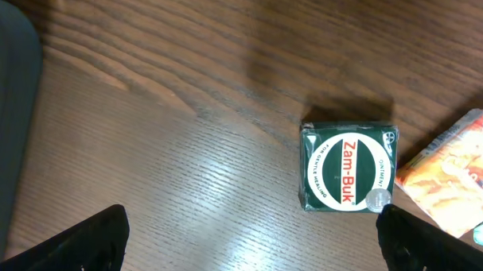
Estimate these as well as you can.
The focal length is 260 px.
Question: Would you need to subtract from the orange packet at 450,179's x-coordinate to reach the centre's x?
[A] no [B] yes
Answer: [B]

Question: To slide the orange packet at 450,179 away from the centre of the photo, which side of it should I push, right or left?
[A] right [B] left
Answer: [B]

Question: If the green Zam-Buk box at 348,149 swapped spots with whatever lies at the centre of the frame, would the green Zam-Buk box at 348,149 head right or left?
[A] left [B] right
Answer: [A]

